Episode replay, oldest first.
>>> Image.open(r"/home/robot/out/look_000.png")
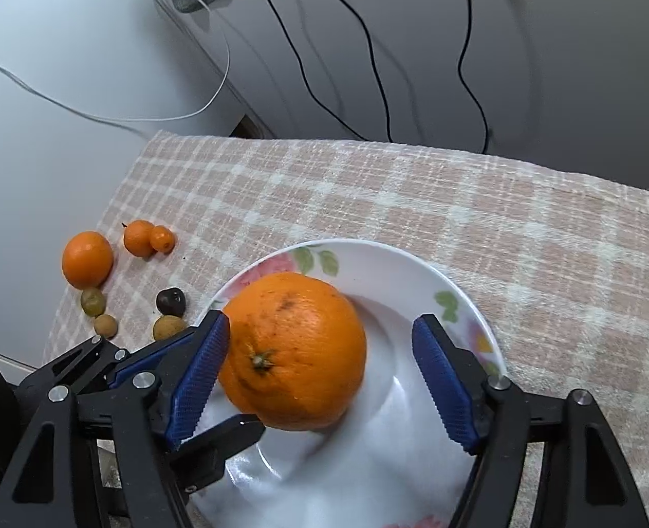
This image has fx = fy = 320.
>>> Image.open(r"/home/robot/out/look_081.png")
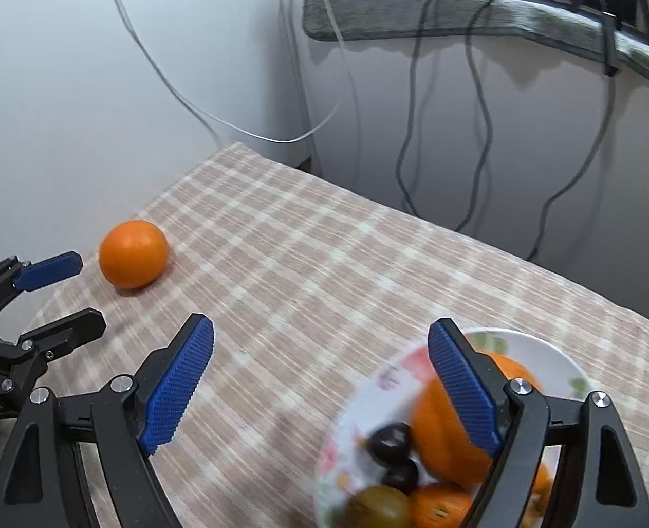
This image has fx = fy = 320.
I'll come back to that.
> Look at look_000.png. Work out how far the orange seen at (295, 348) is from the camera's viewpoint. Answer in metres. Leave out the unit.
0.11
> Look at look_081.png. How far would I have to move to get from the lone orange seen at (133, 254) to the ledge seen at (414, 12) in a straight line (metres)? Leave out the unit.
0.40
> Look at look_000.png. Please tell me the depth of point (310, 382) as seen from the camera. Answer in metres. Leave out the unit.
0.11
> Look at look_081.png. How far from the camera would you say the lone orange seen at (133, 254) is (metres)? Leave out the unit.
0.25
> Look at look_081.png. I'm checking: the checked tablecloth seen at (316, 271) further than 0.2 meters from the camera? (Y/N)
Y
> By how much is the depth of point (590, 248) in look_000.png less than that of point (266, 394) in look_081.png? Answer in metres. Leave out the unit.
0.08
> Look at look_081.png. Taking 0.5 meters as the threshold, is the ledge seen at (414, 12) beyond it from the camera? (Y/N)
N
